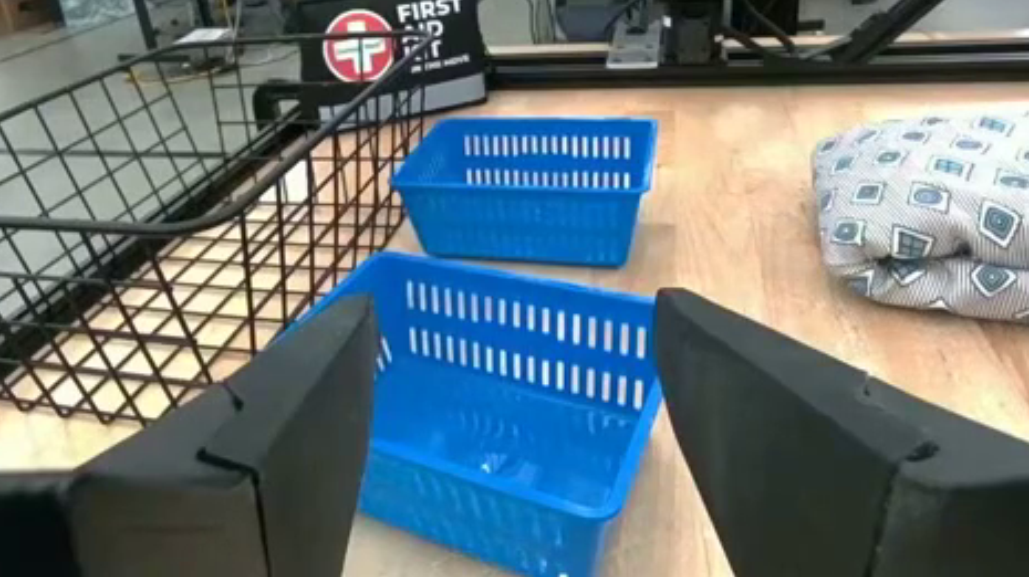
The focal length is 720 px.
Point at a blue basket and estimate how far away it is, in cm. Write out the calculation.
Pixel: (521, 189)
Endpoints: (397, 189), (642, 192)
Size in the image = √((642 − 397)² + (192 − 189)²) = 245 px
True size ≈ 13.9 cm
Depth = focal length × true size ÷ size in the image = 720 × 13.9 ÷ 245 = 40.8 cm
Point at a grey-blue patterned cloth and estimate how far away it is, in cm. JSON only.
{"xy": [983, 206], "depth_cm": 32.8}
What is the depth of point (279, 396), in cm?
7.0
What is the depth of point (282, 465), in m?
0.064
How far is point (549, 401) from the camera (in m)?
0.319
